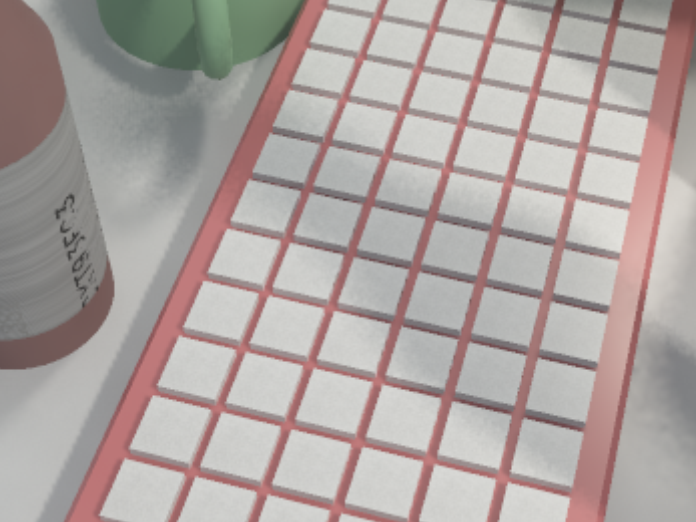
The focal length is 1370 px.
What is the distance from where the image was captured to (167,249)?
41.4 cm

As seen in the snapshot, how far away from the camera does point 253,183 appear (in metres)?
0.406

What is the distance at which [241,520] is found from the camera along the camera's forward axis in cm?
34.3

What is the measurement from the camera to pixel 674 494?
36.3 cm

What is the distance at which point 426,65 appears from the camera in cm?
43.4

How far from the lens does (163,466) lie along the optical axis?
1.166 ft
